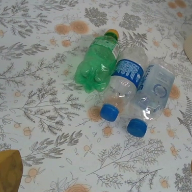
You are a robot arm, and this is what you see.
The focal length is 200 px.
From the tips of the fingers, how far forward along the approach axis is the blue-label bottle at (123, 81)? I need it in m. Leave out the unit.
0.252
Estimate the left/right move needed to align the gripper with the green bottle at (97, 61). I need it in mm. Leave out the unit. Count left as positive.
14
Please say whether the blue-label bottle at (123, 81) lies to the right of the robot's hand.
Yes.
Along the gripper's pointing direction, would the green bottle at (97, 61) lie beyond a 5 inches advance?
Yes.
